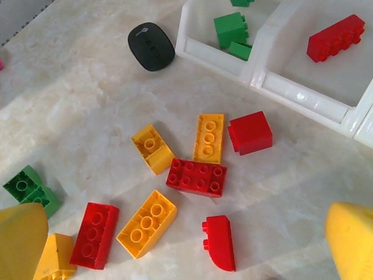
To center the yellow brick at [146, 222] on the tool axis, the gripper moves 4 centimeters left and 17 centimeters down.
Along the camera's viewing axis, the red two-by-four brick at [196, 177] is 31 centimeters out.
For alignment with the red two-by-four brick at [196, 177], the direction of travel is right.
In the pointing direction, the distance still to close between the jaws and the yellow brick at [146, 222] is 15 centimeters.
